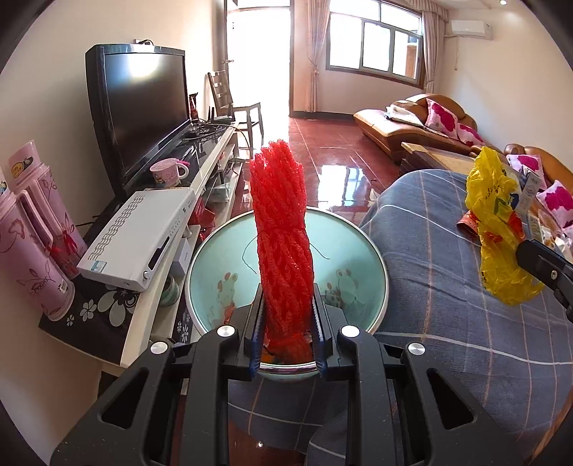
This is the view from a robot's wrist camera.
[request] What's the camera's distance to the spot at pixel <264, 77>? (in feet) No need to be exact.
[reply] 9 ft
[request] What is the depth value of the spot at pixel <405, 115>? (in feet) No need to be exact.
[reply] 6 ft
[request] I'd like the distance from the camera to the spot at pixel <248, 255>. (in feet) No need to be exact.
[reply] 1 ft
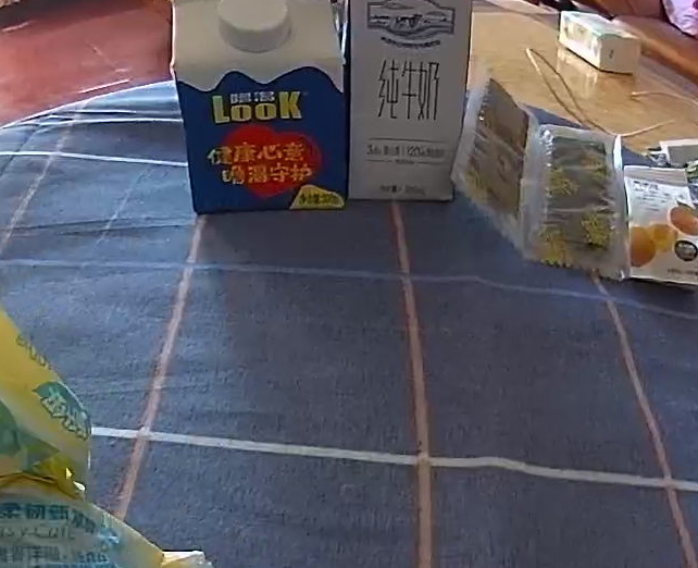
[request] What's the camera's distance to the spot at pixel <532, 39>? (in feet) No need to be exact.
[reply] 4 ft
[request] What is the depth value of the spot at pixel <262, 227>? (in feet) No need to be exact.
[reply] 1 ft
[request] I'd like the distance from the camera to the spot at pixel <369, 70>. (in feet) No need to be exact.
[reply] 1 ft
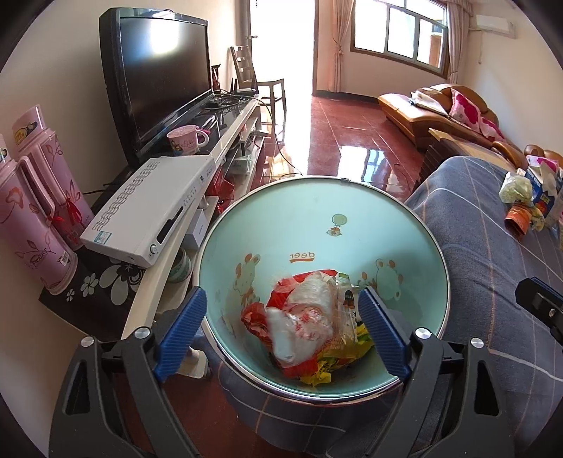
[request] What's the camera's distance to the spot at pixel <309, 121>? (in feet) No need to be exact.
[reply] 7 ft
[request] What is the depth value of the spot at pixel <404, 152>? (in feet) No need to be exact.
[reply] 6 ft
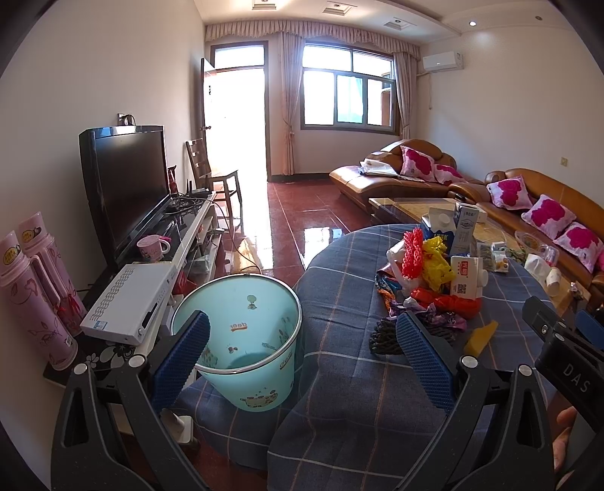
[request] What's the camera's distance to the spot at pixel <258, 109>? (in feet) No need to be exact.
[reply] 10 ft
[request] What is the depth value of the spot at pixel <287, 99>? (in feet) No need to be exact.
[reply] 10 ft
